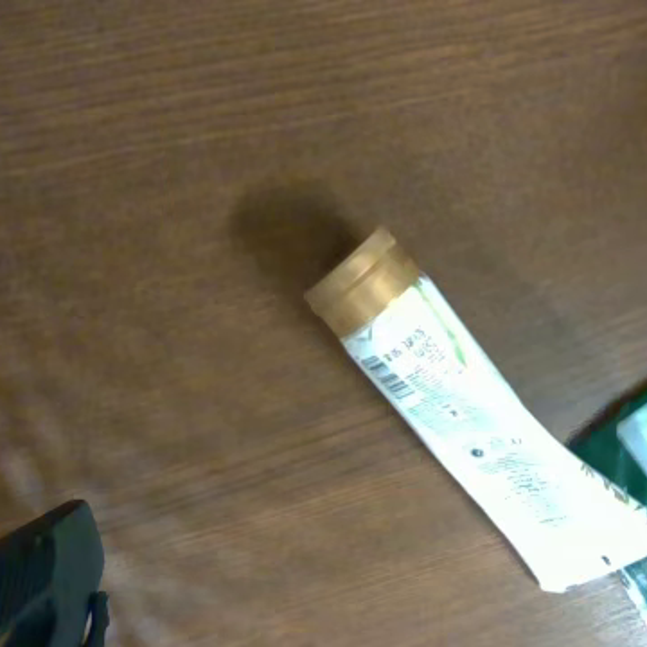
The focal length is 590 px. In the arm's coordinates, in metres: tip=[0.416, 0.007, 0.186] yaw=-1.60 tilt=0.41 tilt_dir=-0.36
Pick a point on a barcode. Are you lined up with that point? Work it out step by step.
Barcode: pixel (396, 385)
Spot straight below the gripper: (335, 364)
Gap right in the image ≈ 0.025 m
Gap up in the image ≈ -0.004 m
Image right, in the arm's axes = (cos(yaw), sin(yaw)) = (cos(-1.60), sin(-1.60)) = (-0.029, -1.000)
Image up, in the arm's axes = (-sin(yaw), cos(yaw)) = (1.000, -0.029)
Move = gap right × image right + gap up × image up = 0.025 × (-0.029, -1.000) + (-0.004) × (1.000, -0.029) = (-0.005, -0.025) m
Goal = tip + move = (0.416, 0.007) + (-0.005, -0.025) = (0.411, -0.018) m
Distance to move = √((-0.005)² + (-0.025)²) = 0.025 m
Lined up (within 0.02 m)? 0.025 ≥ 0.02, so no
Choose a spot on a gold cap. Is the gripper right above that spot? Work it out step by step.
Gold cap: pixel (376, 275)
Spot straight below the gripper: (335, 364)
Gap right in the image ≈ 0.015 m
Gap up in the image ≈ 0.042 m
Image right, in the arm's axes = (cos(yaw), sin(yaw)) = (cos(-1.60), sin(-1.60)) = (-0.029, -1.000)
Image up, in the arm's axes = (-sin(yaw), cos(yaw)) = (1.000, -0.029)
Move = gap right × image right + gap up × image up = 0.015 × (-0.029, -1.000) + 0.042 × (1.000, -0.029) = (0.042, -0.016) m
Goal = tip + move = (0.416, 0.007) + (0.042, -0.016) = (0.458, -0.009) m
Distance to move = √(0.042² + (-0.016)²) = 0.045 m
Lined up (within 0.02 m)? 0.045 ≥ 0.02, so no
